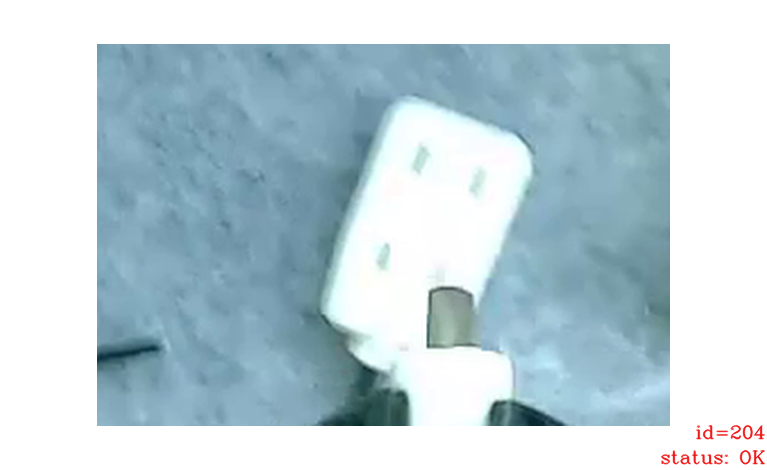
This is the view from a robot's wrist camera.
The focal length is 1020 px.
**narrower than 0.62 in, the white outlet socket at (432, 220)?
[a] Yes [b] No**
[b] No

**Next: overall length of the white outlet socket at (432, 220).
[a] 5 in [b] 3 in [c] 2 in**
[c] 2 in

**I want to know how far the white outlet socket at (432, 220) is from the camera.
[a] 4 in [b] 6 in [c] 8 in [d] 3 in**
[c] 8 in

